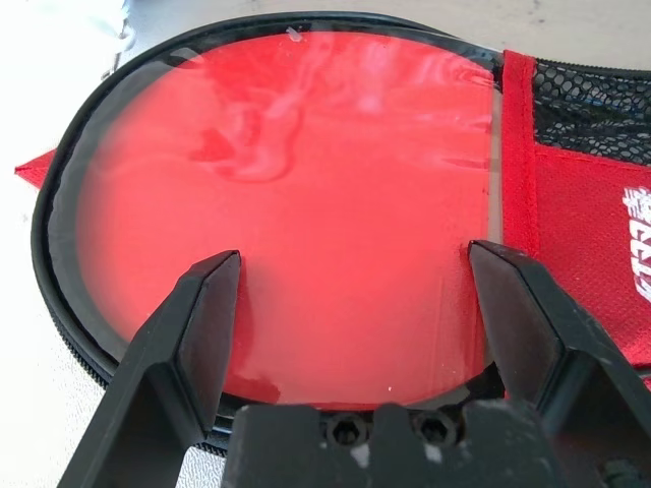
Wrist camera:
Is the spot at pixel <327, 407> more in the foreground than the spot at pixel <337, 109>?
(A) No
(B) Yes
(B)
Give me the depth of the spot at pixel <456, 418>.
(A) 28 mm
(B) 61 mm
(B)
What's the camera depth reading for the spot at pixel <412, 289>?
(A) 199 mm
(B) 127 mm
(B)
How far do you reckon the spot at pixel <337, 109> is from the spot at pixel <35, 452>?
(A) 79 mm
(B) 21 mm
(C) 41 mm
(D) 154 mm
(D)
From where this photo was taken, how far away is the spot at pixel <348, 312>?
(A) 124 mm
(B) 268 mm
(A)
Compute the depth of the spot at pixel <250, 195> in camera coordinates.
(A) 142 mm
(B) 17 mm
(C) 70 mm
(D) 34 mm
(A)
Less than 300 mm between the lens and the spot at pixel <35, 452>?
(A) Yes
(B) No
(A)
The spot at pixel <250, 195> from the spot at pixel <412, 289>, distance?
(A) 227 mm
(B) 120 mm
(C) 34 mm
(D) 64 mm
(D)
